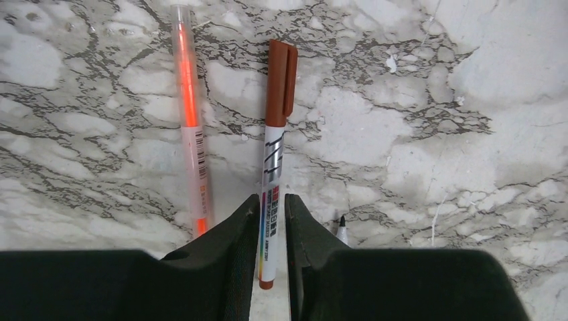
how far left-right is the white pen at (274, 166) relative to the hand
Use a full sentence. Seen from the wrist camera, the white pen at (274, 166) is offset from the fingertips by 0.1 cm right.
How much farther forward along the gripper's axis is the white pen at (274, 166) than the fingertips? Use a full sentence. For the fingertips to be even with the white pen at (274, 166), the arm must advance 1.5 cm.
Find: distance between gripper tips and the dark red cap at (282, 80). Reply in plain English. Straight-line range from the fingertips to the dark red cap at (282, 80): 6.0 cm.
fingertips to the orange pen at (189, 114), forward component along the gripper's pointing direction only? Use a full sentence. The forward offset of the orange pen at (189, 114) from the gripper's fingertips along the gripper's pointing direction is 2.4 cm.
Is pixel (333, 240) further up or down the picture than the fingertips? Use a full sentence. In the picture, pixel (333, 240) appears further down.
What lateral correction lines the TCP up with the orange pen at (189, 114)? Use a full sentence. I need to move sideways to line up with the orange pen at (189, 114), and the move is 3.8 cm left.
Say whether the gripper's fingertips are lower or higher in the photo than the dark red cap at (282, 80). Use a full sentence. In the photo, the gripper's fingertips appear lower than the dark red cap at (282, 80).
